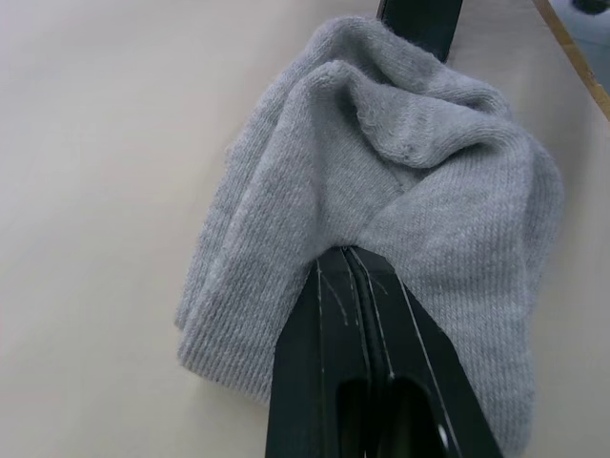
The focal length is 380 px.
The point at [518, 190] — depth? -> 83 millimetres or so.
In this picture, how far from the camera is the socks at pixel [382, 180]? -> Around 101 millimetres.
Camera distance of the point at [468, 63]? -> That's 132 millimetres.
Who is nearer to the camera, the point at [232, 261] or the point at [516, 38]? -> The point at [232, 261] sits closer.
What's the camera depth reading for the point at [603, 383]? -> 78 millimetres or so.
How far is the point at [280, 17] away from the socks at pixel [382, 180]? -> 88 millimetres or so.
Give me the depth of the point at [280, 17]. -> I'd estimate 146 millimetres.
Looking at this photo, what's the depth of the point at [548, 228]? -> Maybe 89 millimetres.
